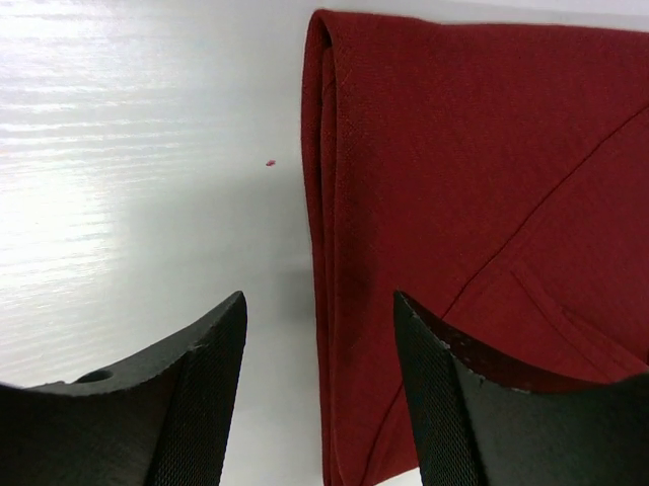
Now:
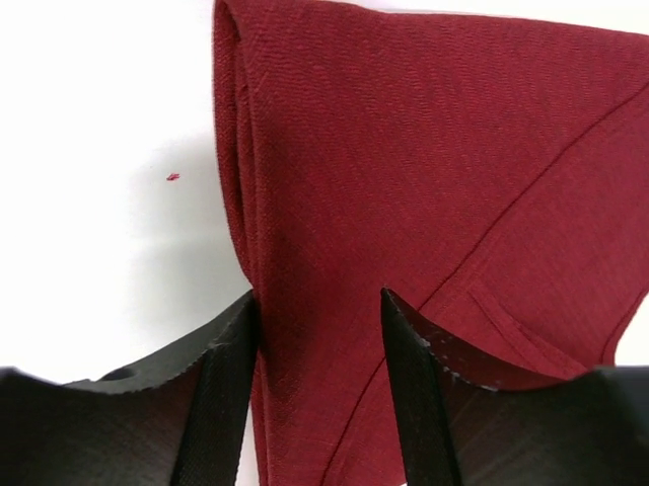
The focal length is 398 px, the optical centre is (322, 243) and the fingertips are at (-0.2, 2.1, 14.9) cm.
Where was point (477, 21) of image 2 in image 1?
[518, 29]
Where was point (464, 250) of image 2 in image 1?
[508, 232]
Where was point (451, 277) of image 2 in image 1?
[496, 256]
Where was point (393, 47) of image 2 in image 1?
[448, 50]
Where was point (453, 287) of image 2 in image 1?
[498, 265]
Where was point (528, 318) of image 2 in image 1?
[571, 303]
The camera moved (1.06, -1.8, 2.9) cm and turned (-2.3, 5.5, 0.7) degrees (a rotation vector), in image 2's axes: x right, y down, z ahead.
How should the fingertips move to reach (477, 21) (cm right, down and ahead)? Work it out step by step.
Match in image 1: (518, 29)
Lens distortion: small
Without the rotation = (518, 29) rotated by (2.3, -5.5, -0.7) degrees = (474, 15)
Disparity in y = 15 - 21 = -6 px, too small to triangulate
Estimated depth ~ 14.5 cm
Right of the camera = (x - centre x) * depth / focal length = (477 - 322) * 14.5 / 398 = 5.6 cm
Down from the camera = (y - centre y) * depth / focal length = (21 - 243) * 14.5 / 398 = -8.1 cm
From the fingertips = (right, down, depth) - fingertips = (5.6, -8.1, 14.5) - (-0.2, 2.1, 14.9) = (5.8, -10.2, -0.4) cm
Would the fingertips close on that exact spot? no
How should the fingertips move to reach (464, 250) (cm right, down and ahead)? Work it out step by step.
Match in image 1: (508, 232)
Lens distortion: small
Without the rotation = (508, 232) rotated by (2.3, -5.5, -0.7) degrees = (463, 215)
Disparity in y = 215 - 250 = -35 px
Pixels from centre = 215 - 243 = -28 px
Depth = (focal length * move down - pixels from centre * move ahead) / disparity = (398 * (-1.8) - (-28) * 2.9) / (-35) = (-716.4 - (-81.2)) / (-35) = -635.2 / (-35) = 18.1 cm
Right of the camera = (x - centre x) * depth / focal length = (464 - 322) * 18.1 / 398 = 6.5 cm
Down from the camera = (y - centre y) * depth / focal length = (250 - 243) * 18.1 / 398 = 0.3 cm
From the fingertips = (right, down, depth) - fingertips = (6.5, 0.3, 18.1) - (-0.2, 2.1, 14.9) = (6.7, -1.8, 3.2) cm
Would the fingertips close on that exact spot? no
